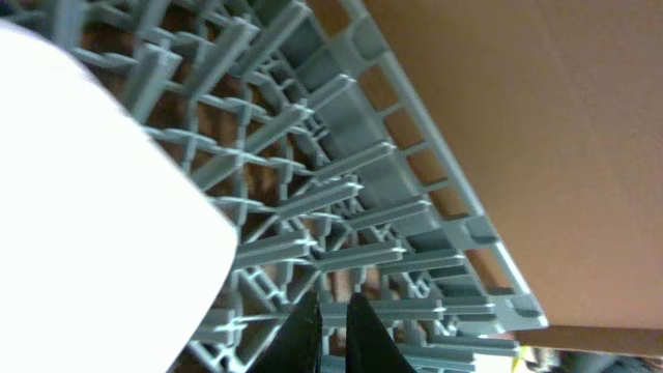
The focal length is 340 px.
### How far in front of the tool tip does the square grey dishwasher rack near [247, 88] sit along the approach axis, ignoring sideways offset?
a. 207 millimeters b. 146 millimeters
a

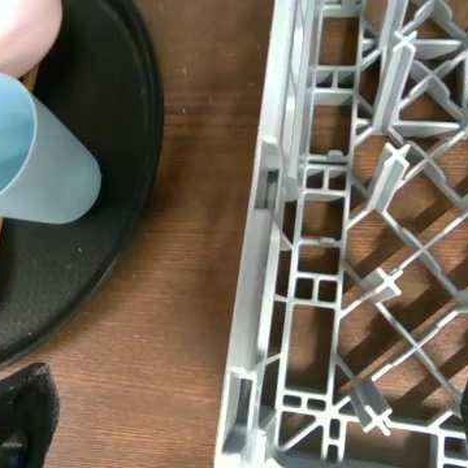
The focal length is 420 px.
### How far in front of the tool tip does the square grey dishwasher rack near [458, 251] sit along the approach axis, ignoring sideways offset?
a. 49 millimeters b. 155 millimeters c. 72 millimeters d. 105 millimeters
b

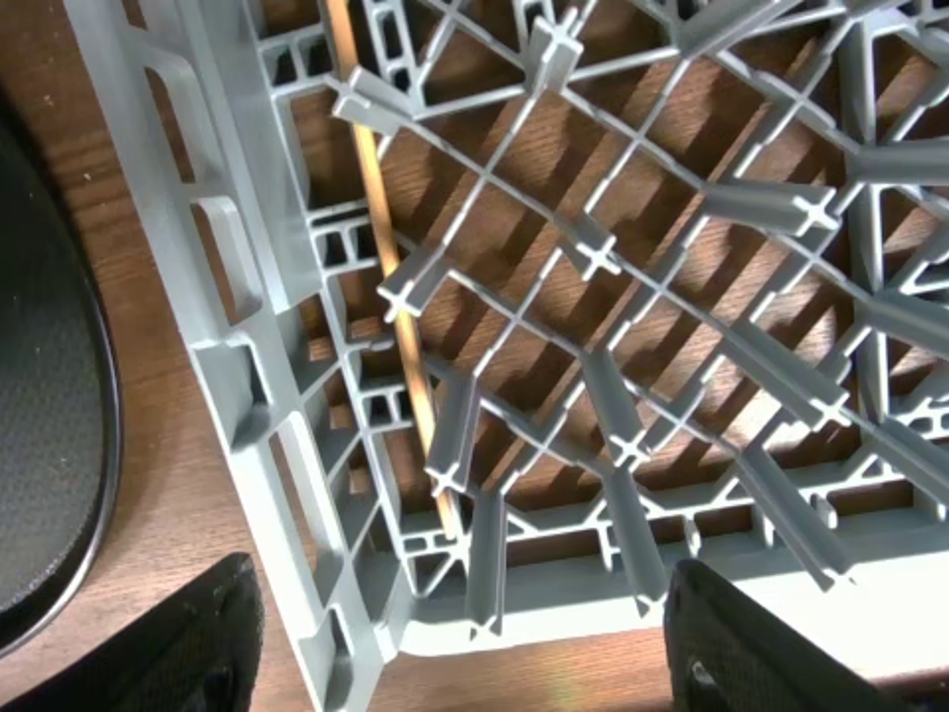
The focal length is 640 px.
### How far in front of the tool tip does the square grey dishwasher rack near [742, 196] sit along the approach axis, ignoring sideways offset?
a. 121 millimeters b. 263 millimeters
a

